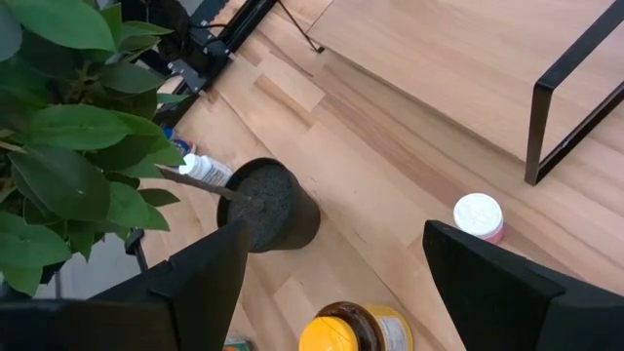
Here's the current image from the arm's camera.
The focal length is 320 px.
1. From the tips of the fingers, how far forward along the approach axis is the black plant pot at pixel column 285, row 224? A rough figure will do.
22 centimeters.
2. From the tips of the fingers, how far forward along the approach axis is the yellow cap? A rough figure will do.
9 centimeters.
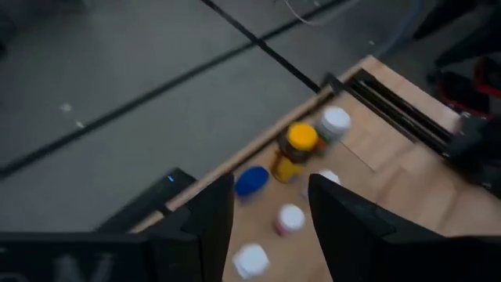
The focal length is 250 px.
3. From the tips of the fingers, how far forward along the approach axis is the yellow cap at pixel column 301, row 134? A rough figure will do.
32 centimeters.
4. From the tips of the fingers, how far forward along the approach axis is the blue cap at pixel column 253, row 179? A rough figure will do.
28 centimeters.
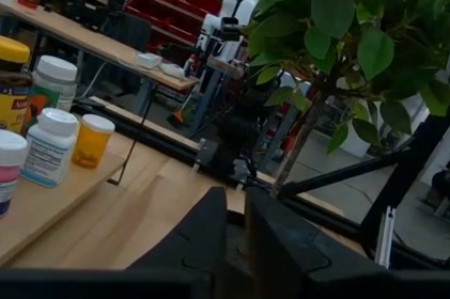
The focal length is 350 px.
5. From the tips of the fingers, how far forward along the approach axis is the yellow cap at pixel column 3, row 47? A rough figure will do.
29 centimeters.
